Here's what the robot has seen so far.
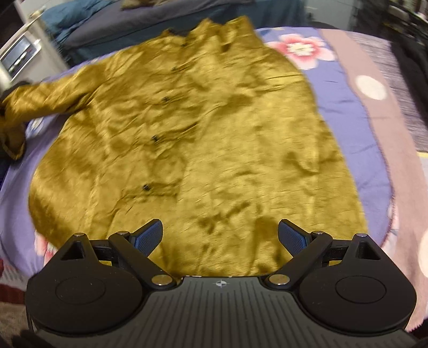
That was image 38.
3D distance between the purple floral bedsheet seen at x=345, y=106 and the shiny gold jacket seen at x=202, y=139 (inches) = 9.8
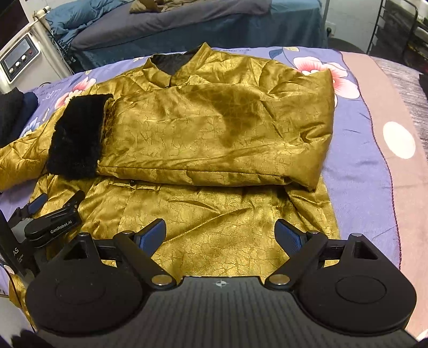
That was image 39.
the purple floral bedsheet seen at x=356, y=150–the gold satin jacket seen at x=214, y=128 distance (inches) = 7.8
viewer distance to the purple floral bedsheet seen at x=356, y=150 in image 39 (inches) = 9.0
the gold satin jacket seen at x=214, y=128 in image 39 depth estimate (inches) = 9.7
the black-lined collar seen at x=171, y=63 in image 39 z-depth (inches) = 13.7
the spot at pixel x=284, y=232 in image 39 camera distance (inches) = 4.4
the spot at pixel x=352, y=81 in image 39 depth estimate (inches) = 11.2
